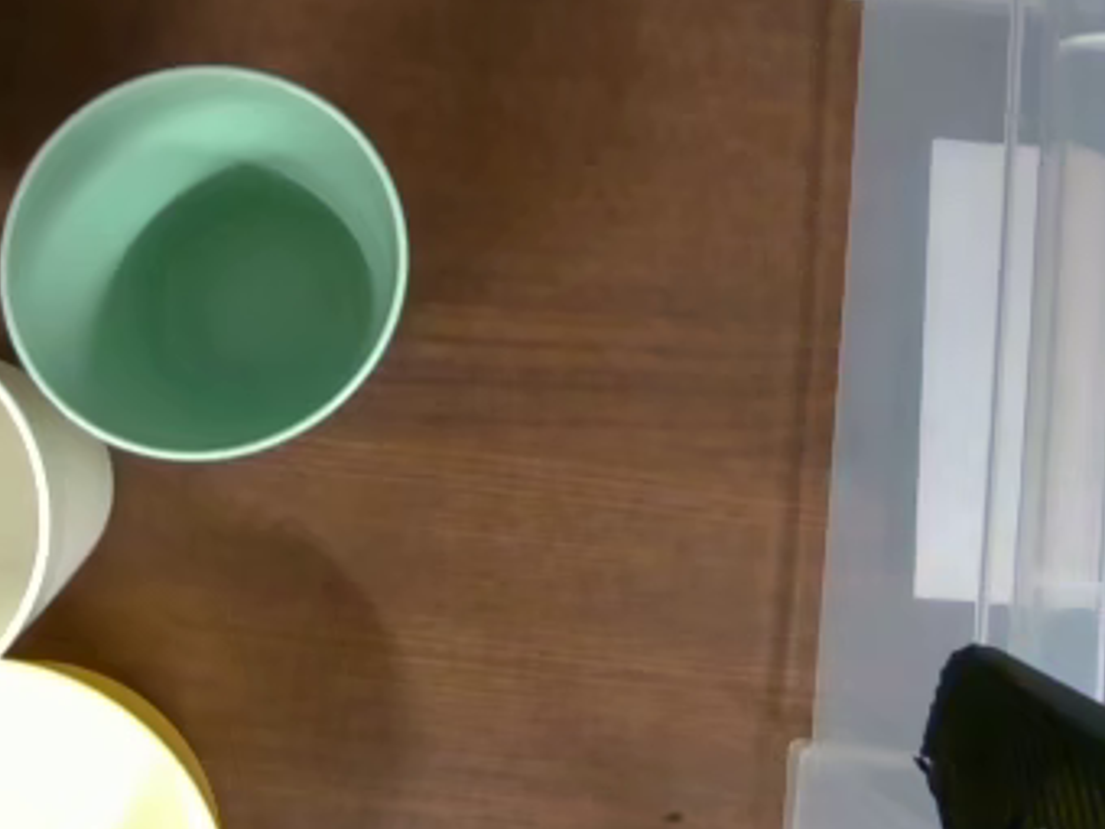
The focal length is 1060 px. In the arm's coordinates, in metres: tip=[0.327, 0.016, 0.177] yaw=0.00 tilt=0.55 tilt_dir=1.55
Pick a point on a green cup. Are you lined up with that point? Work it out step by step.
Green cup: pixel (209, 222)
Going straight down, the gripper lands at: (424, 533)
Offset right in the image ≈ -0.059 m
Offset up in the image ≈ 0.082 m
Image right, in the arm's axes = (cos(yaw), sin(yaw)) = (cos(0.00), sin(0.00)) = (1.000, 0.000)
Image up, in the arm's axes = (-sin(yaw), cos(yaw)) = (0.000, 1.000)
Move = offset right × image right + offset up × image up = -0.059 × (1.000, 0.000) + 0.082 × (0.000, 1.000) = (-0.059, 0.082) m
Target = tip + move = (0.327, 0.016) + (-0.059, 0.082) = (0.268, 0.098) m
Length of the move = √((-0.059)² + 0.082²) = 0.101 m
Lined up (within 0.02 m)? 0.101 ≥ 0.02, so no
